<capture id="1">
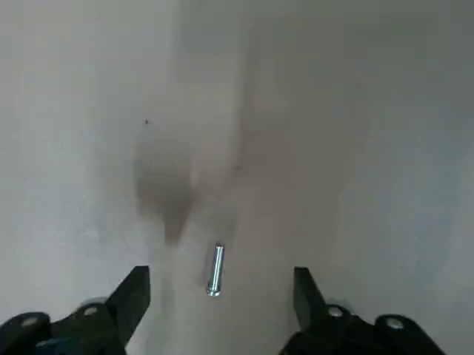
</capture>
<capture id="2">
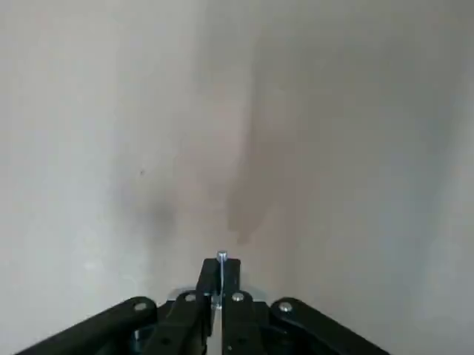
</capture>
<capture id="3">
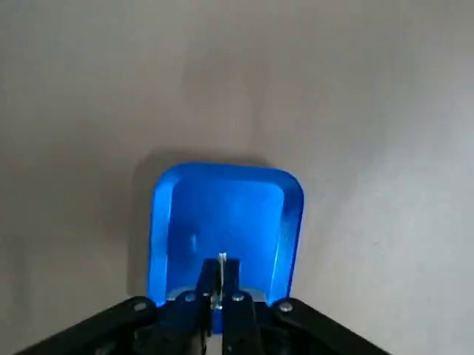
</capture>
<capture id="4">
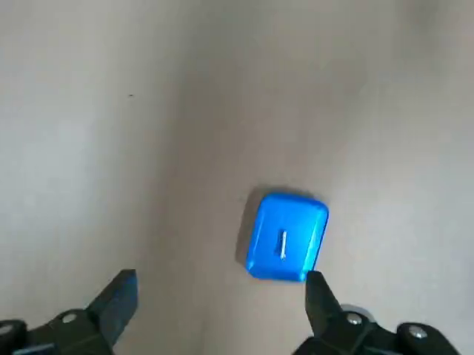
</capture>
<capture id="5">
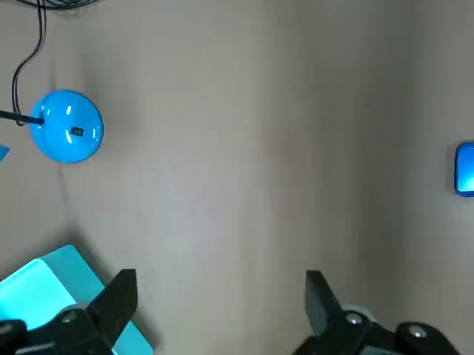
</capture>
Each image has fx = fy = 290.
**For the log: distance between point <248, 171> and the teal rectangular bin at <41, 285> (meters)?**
0.504m

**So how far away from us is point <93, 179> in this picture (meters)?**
0.586m

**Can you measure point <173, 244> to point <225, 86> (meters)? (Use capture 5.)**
0.343m

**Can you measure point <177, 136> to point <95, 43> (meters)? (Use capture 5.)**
0.237m

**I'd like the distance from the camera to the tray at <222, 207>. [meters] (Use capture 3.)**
0.150m

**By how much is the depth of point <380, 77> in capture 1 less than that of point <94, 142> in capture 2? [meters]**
0.036m

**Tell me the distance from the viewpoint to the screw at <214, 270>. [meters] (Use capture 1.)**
0.184m

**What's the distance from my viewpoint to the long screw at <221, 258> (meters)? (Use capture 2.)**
0.149m

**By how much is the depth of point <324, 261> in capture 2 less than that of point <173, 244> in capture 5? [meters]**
0.385m

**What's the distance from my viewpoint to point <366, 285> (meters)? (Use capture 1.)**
0.193m

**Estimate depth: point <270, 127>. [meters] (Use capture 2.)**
0.200m

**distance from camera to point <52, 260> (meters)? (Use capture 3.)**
0.161m

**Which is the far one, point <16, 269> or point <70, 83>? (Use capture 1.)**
Point <16, 269>

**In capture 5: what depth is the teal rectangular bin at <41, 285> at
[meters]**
0.606m

